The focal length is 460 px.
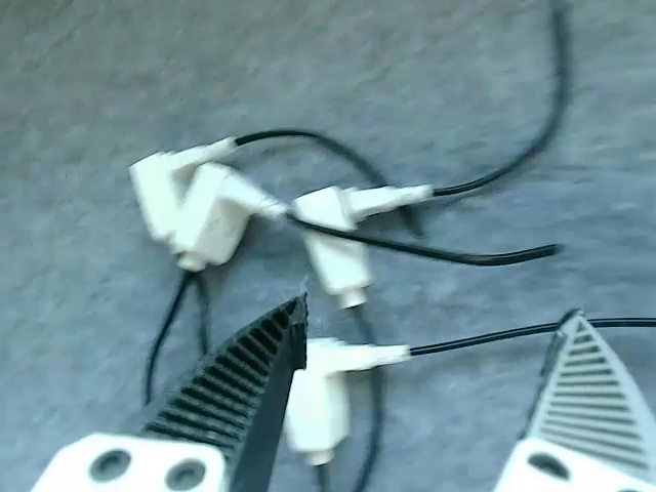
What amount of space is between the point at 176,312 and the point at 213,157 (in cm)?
9.4

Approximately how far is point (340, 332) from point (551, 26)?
7.05 inches

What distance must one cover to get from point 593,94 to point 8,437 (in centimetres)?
40.3

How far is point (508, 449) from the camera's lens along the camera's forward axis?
20.1 cm

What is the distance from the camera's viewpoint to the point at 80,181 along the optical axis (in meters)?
0.321

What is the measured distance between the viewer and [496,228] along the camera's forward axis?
0.706 feet

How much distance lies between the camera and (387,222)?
23.4cm

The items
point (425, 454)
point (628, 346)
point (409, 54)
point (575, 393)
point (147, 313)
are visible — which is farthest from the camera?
point (147, 313)

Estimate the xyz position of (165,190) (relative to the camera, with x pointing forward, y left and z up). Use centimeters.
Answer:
(25.7, 8.9, 3.2)

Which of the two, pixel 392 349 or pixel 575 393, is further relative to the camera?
pixel 392 349

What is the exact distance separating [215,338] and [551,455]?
0.708ft

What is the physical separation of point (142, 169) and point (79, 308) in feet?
0.355

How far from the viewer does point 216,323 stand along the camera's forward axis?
0.870ft

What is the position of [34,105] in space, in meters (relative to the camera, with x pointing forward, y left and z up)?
(0.351, 0.221, 0.107)

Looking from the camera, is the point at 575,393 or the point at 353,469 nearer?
the point at 575,393

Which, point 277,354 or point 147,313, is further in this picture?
point 147,313

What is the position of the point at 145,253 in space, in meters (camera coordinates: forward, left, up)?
(0.292, 0.114, -0.004)

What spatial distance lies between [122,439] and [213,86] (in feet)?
0.828

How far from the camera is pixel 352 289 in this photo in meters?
0.211

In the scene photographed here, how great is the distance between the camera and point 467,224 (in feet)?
0.723

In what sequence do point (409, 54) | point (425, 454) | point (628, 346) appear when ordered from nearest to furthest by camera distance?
point (628, 346)
point (425, 454)
point (409, 54)

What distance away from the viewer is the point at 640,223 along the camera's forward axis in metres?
0.194

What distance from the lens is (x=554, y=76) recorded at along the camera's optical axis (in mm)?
216
